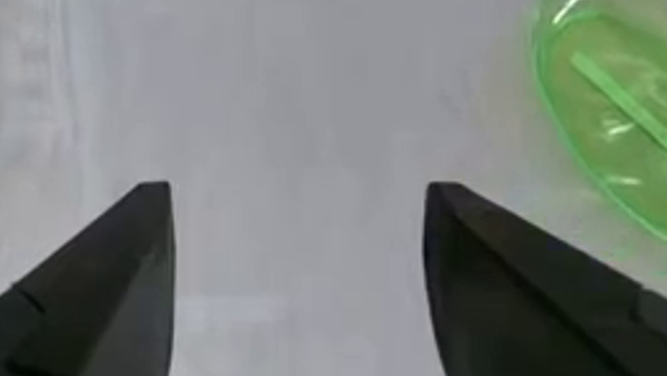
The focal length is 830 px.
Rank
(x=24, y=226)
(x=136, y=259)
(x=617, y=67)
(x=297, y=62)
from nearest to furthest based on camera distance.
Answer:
(x=136, y=259) → (x=24, y=226) → (x=297, y=62) → (x=617, y=67)

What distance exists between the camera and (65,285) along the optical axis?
7.5cm

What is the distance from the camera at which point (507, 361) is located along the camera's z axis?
8.9 cm

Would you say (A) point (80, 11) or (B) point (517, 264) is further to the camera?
(A) point (80, 11)

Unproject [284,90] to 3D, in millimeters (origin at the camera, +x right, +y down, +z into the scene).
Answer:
(-19, -37, 312)

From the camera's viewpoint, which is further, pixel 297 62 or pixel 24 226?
pixel 297 62

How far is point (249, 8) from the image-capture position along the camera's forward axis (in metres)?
0.32

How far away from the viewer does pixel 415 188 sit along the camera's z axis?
0.32 m

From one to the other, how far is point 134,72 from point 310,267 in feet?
0.29

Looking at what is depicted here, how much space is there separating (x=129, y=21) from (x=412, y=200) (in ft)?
0.41

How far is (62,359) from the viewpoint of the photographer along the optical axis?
2.46 inches

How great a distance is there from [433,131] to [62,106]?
15.0 cm

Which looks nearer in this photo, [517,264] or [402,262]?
[517,264]

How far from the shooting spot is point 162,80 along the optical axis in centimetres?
28.6

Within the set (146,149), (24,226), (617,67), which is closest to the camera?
(24,226)

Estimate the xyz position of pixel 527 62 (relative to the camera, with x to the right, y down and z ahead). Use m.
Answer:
(0.087, -0.058, 0.391)

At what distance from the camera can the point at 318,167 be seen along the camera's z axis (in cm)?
30.4

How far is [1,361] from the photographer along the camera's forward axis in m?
0.06

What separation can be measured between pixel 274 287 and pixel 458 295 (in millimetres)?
178

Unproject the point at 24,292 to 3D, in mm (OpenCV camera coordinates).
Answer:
(-28, 9, 73)

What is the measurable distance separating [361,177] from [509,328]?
225mm

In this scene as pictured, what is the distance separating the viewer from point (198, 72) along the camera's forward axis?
0.970ft

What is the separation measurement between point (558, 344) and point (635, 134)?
1.139 ft
